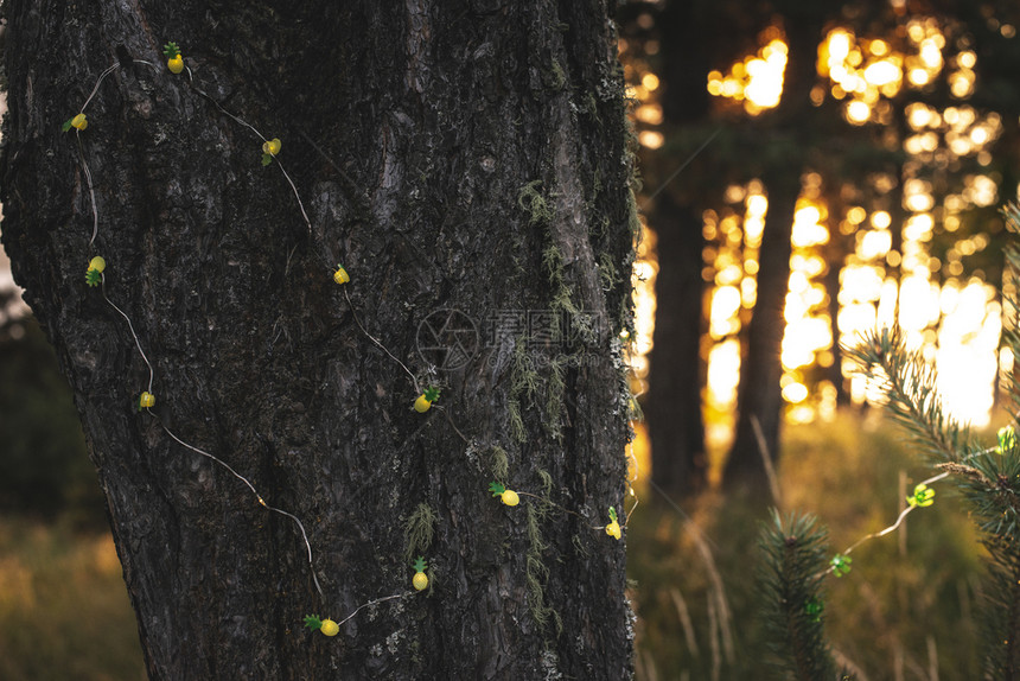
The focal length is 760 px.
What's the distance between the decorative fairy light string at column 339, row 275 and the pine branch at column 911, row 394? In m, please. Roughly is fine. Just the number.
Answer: 0.46
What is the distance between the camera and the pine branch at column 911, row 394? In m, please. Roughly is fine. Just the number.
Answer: 0.61
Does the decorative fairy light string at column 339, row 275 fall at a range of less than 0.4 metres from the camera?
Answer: nope
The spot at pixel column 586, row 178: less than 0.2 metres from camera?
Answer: nope
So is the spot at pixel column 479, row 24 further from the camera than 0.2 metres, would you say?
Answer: yep
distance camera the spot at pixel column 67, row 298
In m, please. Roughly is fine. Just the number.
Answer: 0.54
